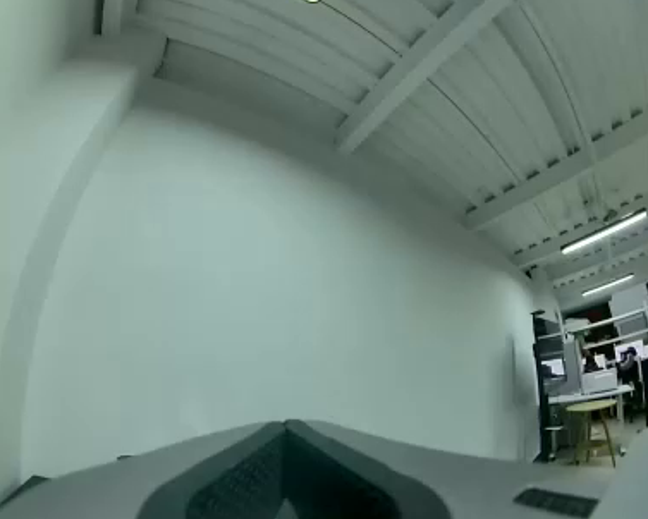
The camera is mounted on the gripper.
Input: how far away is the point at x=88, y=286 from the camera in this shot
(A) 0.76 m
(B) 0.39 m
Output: (A)
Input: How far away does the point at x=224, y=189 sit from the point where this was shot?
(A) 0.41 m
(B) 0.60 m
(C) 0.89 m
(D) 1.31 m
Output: (D)
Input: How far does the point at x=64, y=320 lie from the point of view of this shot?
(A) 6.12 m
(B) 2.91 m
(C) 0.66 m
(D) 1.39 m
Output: (C)
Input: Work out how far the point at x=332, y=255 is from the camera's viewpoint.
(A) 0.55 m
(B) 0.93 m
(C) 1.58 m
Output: (C)
